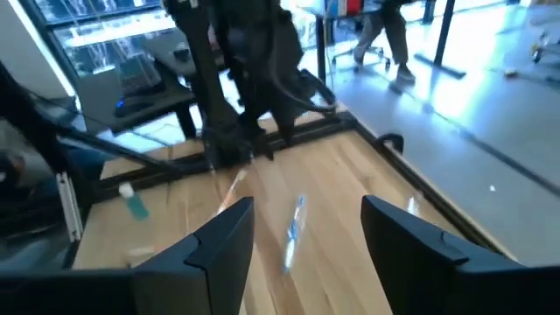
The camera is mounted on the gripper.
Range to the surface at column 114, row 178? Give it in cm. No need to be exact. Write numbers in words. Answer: Seventy-four centimetres
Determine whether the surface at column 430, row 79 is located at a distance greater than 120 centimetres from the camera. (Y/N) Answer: Y
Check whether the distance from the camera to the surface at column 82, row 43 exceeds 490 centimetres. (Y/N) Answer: N
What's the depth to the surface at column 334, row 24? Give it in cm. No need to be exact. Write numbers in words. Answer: Three hundred seventeen centimetres
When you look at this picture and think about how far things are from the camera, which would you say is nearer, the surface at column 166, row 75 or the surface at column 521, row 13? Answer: The surface at column 166, row 75
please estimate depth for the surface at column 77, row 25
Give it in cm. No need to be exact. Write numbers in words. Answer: Two hundred ninety-one centimetres
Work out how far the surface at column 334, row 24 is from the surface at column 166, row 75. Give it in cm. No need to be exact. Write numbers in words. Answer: Two hundred sixty centimetres
